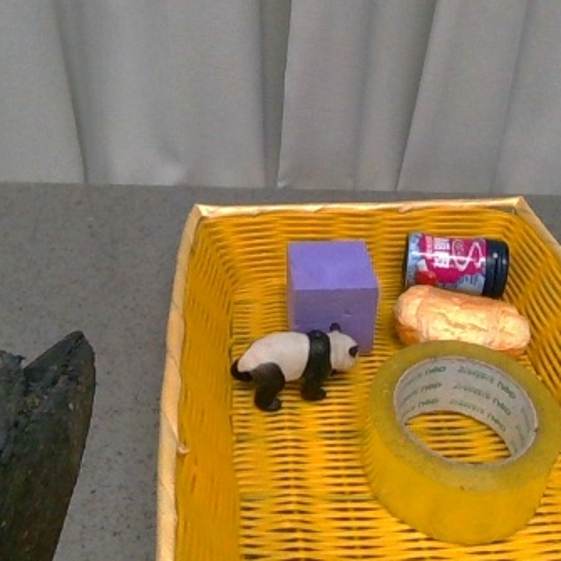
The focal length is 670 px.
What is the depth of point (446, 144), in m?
0.677
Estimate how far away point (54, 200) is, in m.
0.660
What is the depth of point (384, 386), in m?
0.395
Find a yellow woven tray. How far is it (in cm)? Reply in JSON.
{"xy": [262, 491], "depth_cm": 38.6}
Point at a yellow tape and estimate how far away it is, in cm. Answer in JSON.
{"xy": [459, 503], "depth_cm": 34.6}
